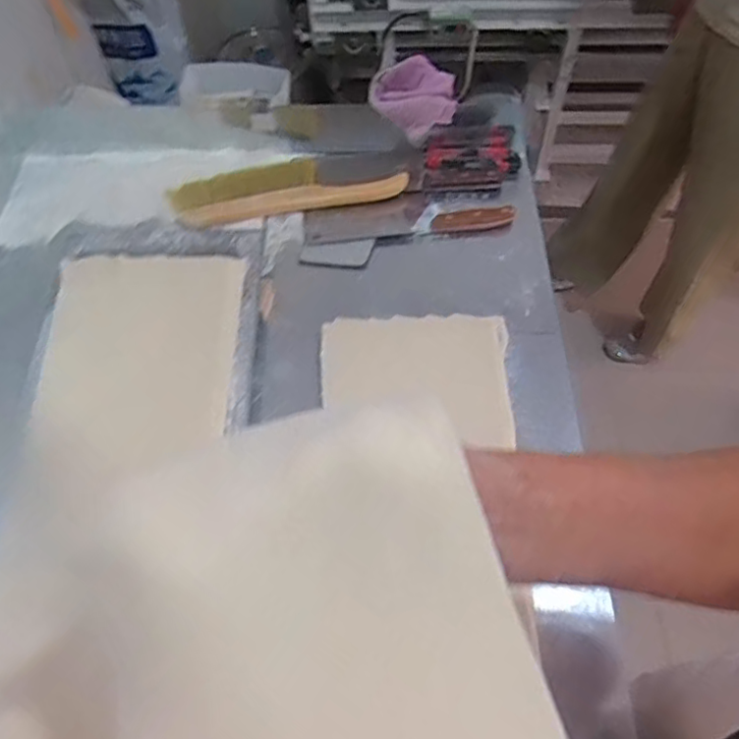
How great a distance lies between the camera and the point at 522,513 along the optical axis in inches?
12.56

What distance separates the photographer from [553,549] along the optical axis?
1.052ft

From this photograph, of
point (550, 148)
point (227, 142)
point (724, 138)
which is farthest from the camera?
point (550, 148)

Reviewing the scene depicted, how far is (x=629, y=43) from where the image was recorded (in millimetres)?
1820

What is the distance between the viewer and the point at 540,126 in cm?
206.4

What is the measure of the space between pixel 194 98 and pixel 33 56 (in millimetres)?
345

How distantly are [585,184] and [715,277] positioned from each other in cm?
79.1

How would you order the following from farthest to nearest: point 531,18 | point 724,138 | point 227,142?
point 531,18, point 724,138, point 227,142

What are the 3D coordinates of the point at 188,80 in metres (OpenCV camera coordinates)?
(-0.275, -0.439, 0.943)

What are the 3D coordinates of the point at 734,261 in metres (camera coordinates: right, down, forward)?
(0.902, -0.266, 1.535)

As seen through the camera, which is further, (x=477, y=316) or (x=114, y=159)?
(x=114, y=159)

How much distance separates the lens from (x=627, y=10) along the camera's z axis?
163.8 cm

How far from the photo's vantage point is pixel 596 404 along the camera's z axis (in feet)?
6.731

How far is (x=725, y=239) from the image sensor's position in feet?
4.889

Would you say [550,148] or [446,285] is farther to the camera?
[550,148]

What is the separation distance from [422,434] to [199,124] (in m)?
0.816

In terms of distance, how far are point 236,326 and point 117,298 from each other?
0.165 m

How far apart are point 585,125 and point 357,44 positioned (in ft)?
2.810

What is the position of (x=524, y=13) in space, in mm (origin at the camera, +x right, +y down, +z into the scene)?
(406, -933, 1627)

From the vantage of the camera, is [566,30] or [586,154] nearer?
[566,30]

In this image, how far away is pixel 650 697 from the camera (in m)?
0.634

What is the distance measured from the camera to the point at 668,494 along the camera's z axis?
13.16 inches

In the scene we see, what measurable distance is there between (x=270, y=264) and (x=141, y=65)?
4.553ft
